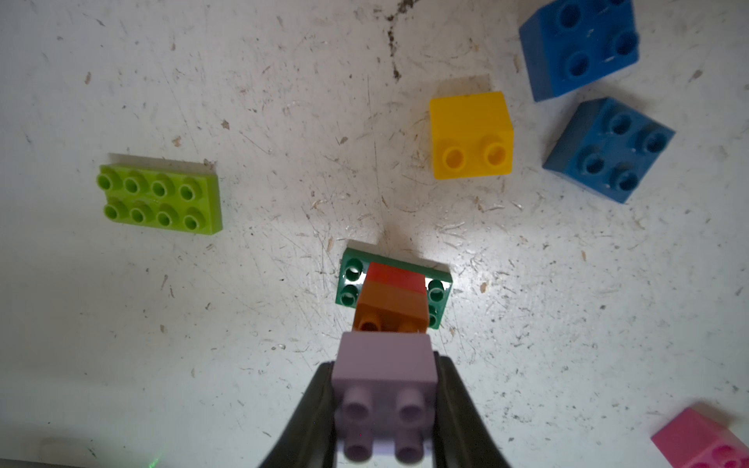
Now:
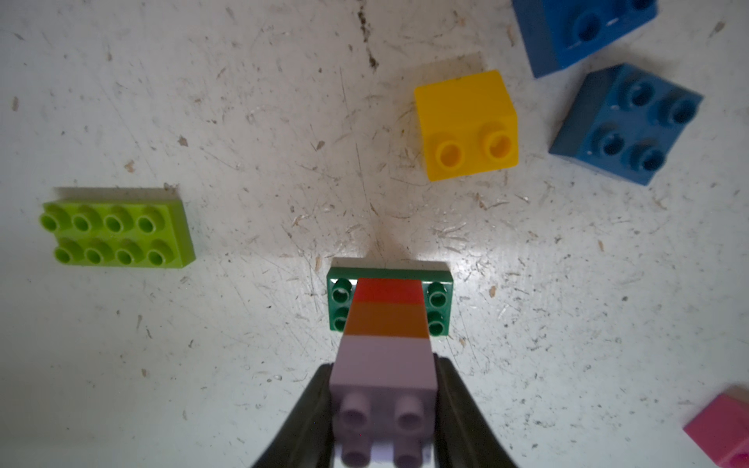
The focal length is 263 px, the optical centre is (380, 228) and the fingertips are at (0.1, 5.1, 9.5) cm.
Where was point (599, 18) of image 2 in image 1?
[588, 58]
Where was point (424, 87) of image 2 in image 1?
[438, 99]
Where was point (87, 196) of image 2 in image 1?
[136, 163]
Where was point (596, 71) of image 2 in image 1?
[588, 101]
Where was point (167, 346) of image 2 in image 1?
[187, 306]
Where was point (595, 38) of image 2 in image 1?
[584, 74]
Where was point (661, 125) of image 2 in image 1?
[637, 153]
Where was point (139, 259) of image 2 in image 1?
[176, 222]
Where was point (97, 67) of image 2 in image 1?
[162, 54]
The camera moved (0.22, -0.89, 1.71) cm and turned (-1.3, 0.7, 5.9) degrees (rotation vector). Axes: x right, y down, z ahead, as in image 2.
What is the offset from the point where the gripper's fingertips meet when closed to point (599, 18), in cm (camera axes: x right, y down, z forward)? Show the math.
In image 1: (588, 58)
Lens distortion: small
Corrected for the turn = (588, 58) rotated by (1.3, -0.7, -5.9) degrees = (567, 30)
Shift in x = 567 - 599 = -32 px
Pixels from centre = 567 - 380 = 187 px
Depth = (focal length * move right - pixels from centre * move ahead) / shift = (263 * 0.22 - 187 * 1.71) / (-32) = (57.86 - 319.77) / (-32) = -261.91 / (-32) = 8.2 cm
Right of the camera: about 6.9 cm
Down from the camera: about -6.2 cm
From the fingertips = (right, down, depth) - fingertips = (6.9, -6.2, 8.2) - (0.1, 5.1, 9.5) = (6.8, -11.3, -1.3) cm
Between the fingers? no
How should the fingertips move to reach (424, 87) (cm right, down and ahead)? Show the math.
In image 1: (438, 99)
Lens distortion: small
Corrected for the turn = (438, 99) rotated by (1.3, -0.7, -5.9) degrees = (421, 87)
Shift in x = 421 - 424 = -3 px, too small to triangulate
Depth by eye: about 10.3 cm
Right of the camera: about 1.7 cm
Down from the camera: about -5.2 cm
From the fingertips = (right, down, depth) - fingertips = (1.7, -5.2, 10.3) - (0.1, 5.1, 9.5) = (1.6, -10.3, 0.8) cm
Between the fingers? no
